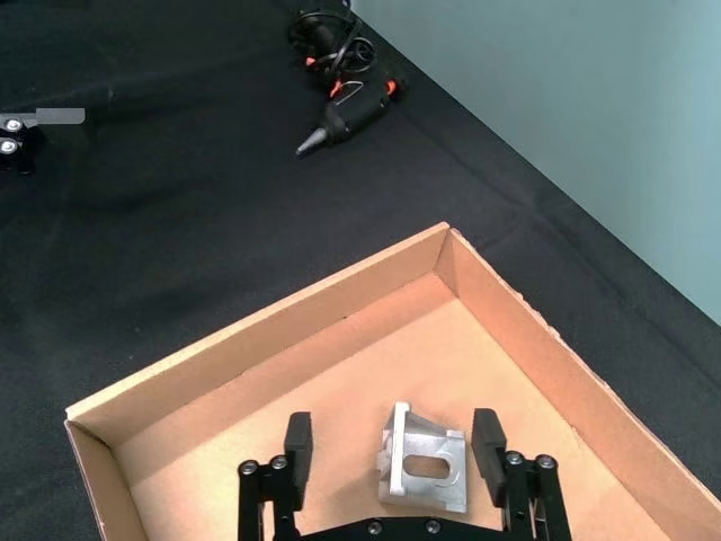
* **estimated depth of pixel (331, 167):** 32 cm
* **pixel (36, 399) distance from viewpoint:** 21 cm
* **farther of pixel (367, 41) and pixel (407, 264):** pixel (367, 41)
